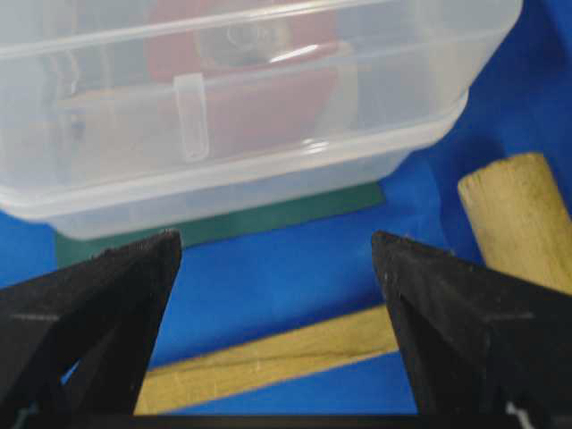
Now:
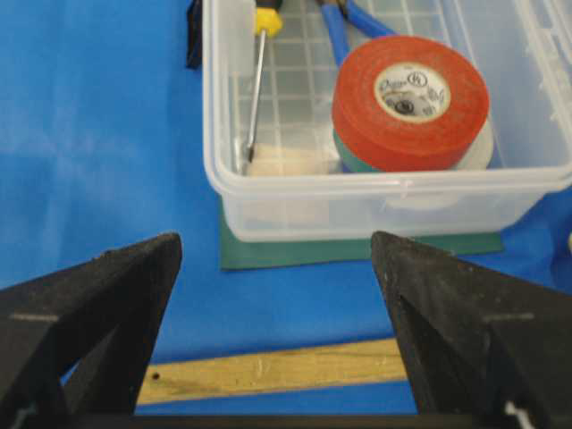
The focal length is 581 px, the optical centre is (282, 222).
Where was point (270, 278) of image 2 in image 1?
hidden
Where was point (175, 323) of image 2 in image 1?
hidden
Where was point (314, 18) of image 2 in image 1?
out of view
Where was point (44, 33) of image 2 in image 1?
out of view
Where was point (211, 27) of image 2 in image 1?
out of view
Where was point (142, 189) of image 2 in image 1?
out of view
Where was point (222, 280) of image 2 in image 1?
hidden
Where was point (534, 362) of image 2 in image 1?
on the gripper
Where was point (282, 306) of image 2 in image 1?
hidden
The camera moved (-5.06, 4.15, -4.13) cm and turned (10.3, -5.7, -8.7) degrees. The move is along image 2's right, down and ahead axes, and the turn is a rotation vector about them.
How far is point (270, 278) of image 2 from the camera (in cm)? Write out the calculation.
Match in image 1: hidden, so can't triangulate
Depth ≈ 32.5 cm
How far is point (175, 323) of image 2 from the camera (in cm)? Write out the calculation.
Match in image 1: hidden, so can't triangulate
Depth ≈ 31.2 cm
